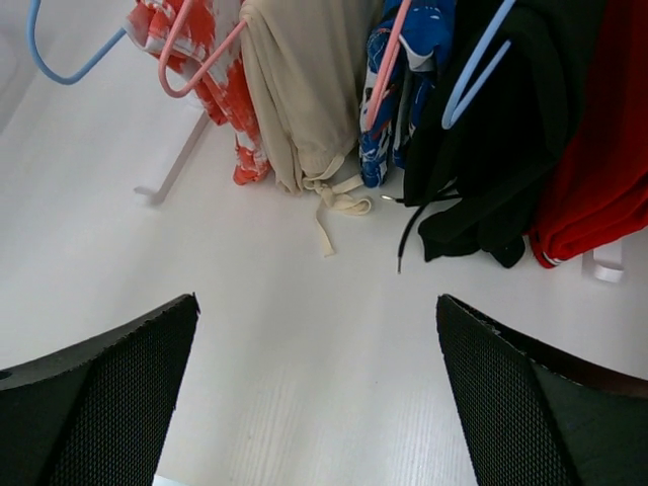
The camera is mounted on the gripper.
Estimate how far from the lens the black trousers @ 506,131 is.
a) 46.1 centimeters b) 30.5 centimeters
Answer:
b) 30.5 centimeters
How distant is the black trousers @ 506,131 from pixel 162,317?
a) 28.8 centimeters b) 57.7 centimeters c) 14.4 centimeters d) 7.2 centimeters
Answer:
a) 28.8 centimeters
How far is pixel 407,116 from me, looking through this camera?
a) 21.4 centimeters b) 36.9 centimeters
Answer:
b) 36.9 centimeters
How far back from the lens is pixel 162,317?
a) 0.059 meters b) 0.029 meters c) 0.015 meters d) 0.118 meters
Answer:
d) 0.118 meters
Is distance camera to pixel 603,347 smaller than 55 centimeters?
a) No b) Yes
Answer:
b) Yes
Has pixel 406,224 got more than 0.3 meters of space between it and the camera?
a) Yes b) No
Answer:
a) Yes
